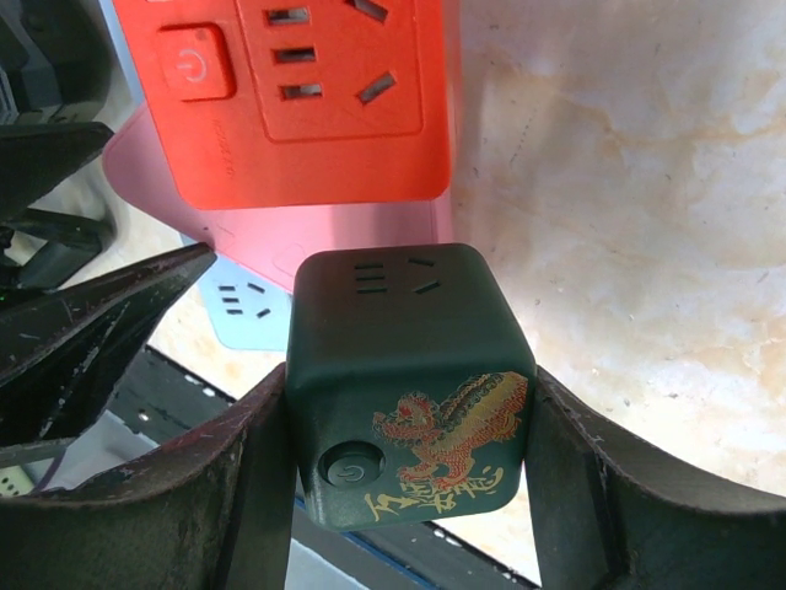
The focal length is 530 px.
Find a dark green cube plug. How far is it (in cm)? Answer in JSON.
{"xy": [412, 368], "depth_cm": 11.1}
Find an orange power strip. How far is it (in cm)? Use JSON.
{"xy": [303, 89], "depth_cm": 10.0}
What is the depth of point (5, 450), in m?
0.149
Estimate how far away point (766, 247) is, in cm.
15.8
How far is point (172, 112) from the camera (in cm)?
10.2
